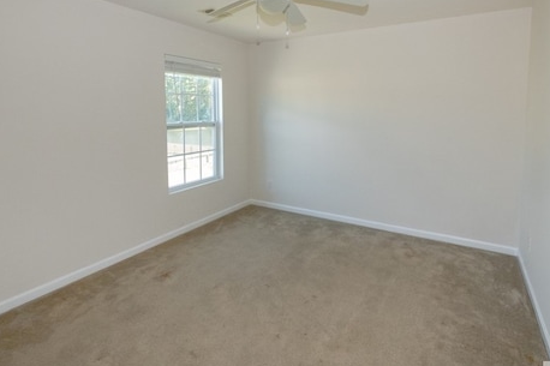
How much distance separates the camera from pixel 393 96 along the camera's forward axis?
11.9 feet

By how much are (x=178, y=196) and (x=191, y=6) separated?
6.50ft

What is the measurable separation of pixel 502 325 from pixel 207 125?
347 cm

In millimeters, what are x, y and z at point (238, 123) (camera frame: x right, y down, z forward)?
(-502, -840, 4585)

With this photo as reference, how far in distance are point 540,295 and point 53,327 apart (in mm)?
3236

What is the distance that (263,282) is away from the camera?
2866 mm

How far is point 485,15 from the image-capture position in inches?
118

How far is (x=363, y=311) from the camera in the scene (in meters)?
2.46

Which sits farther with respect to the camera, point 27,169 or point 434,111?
point 434,111

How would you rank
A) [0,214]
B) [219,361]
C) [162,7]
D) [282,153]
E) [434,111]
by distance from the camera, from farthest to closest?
[282,153]
[434,111]
[162,7]
[0,214]
[219,361]

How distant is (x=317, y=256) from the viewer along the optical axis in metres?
3.35

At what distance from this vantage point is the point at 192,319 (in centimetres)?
239

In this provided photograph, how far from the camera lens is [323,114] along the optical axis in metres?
4.13

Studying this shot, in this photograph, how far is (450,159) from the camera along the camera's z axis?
3.44m

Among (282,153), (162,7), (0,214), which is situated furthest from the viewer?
(282,153)

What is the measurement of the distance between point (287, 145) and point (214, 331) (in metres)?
2.75

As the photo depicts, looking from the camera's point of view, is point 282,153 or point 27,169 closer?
point 27,169

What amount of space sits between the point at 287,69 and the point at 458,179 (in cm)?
242

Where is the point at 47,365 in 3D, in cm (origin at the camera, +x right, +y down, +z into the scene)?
(-126, 100, 198)

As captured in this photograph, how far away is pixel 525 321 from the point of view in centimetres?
230

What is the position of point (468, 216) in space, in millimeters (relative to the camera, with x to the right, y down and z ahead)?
(2006, 338, 3459)

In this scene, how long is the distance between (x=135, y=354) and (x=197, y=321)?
0.43 meters

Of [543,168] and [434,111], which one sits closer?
[543,168]
